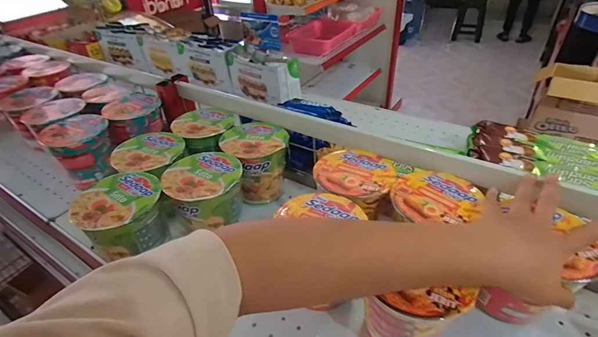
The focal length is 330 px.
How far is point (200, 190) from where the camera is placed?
0.433 meters

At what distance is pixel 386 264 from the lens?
0.265 metres

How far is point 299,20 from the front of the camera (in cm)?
218.5

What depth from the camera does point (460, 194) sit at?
407 millimetres

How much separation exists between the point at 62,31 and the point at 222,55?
83.1 centimetres

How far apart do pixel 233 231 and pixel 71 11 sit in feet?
4.841

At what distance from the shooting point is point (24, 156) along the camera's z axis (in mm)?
683

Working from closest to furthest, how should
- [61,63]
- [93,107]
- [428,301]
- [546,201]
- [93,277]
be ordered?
[93,277]
[428,301]
[546,201]
[93,107]
[61,63]

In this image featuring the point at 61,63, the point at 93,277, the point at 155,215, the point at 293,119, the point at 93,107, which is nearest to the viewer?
the point at 93,277

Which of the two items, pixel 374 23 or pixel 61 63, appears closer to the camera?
pixel 61 63

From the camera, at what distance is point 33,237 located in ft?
2.737

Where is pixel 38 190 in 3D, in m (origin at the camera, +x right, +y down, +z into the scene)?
(-0.496, 0.041, 0.635)

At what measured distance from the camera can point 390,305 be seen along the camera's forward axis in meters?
0.293

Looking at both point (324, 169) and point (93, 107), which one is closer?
point (324, 169)

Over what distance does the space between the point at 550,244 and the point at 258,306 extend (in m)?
0.278

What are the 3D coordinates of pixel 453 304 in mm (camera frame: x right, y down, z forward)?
(135, 119, 292)

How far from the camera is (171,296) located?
0.215 metres

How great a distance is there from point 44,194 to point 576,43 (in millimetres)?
2445

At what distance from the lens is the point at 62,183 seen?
63.4 cm

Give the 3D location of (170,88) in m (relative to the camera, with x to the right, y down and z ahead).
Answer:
(-0.254, -0.159, 0.659)

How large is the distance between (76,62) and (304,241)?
858 mm

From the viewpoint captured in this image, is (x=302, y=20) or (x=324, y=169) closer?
(x=324, y=169)

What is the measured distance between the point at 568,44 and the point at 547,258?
7.007 feet
